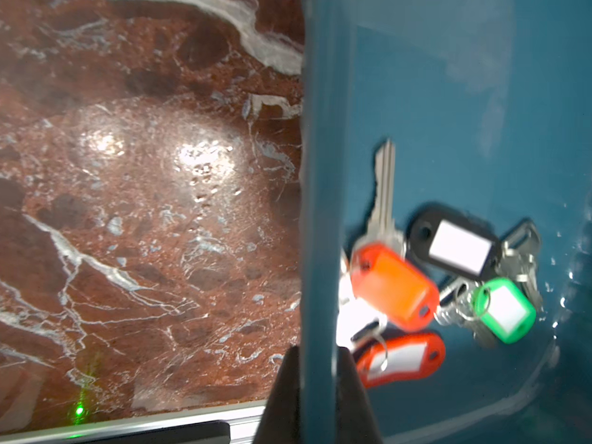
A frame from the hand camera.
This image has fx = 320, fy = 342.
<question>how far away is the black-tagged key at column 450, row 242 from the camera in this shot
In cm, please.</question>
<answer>13.5 centimetres</answer>
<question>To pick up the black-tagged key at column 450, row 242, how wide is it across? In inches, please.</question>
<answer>0.9 inches</answer>
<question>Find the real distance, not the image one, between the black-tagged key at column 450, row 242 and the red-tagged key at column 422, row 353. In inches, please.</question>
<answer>2.2 inches</answer>
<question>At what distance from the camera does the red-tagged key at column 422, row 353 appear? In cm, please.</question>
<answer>15.2 centimetres</answer>
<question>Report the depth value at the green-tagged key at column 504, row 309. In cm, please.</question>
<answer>15.5 centimetres</answer>
